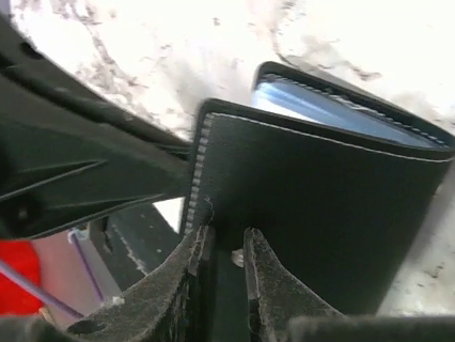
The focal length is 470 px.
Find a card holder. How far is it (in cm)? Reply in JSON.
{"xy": [328, 186], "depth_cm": 13.9}
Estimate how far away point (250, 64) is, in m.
0.22
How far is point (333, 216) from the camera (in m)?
0.14
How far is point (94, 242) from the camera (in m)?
0.47
